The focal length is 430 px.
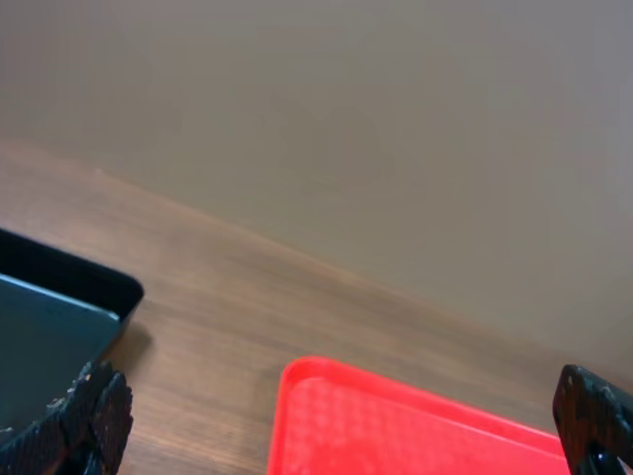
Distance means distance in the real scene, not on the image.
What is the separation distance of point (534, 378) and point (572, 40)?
0.451 m

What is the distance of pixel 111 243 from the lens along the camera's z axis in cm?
47.2

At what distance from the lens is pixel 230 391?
14.02 inches

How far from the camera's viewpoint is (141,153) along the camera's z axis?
592mm

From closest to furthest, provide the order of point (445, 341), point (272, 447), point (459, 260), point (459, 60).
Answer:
point (272, 447) < point (459, 60) < point (445, 341) < point (459, 260)

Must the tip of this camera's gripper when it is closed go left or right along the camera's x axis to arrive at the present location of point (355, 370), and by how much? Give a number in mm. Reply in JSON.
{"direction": "right", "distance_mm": 34}

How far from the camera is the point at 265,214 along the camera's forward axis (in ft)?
2.029

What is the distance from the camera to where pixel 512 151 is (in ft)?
1.867

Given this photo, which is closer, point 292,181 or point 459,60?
point 459,60

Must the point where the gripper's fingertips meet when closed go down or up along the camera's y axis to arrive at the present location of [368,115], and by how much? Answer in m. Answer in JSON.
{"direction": "up", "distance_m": 0.193}

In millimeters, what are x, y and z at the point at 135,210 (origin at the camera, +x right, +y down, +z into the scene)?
(-228, -34, 553)

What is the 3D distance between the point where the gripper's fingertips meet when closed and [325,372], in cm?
32.6

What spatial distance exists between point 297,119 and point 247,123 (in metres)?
0.066

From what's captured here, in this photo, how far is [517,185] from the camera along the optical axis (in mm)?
589

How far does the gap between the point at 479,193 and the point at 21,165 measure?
59.3cm

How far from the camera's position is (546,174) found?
1.908ft

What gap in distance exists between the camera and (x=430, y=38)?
20.28 inches

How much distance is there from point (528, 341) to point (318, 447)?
496 millimetres

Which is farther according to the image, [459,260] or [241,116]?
[459,260]

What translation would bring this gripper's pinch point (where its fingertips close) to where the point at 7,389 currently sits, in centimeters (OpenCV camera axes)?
(-20.3, 6.4, 18.9)

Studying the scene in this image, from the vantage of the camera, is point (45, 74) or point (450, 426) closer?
point (450, 426)

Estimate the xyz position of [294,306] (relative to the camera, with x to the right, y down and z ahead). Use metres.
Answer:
(-0.025, 0.081, 0.505)

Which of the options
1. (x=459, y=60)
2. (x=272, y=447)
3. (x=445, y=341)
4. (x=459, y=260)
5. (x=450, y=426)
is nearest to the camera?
(x=272, y=447)

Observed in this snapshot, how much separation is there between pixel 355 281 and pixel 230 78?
1.055 feet

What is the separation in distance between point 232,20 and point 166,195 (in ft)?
0.814

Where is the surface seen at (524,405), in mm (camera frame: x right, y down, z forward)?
(258, 209, 512)

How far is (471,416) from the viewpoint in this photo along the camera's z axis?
431 mm
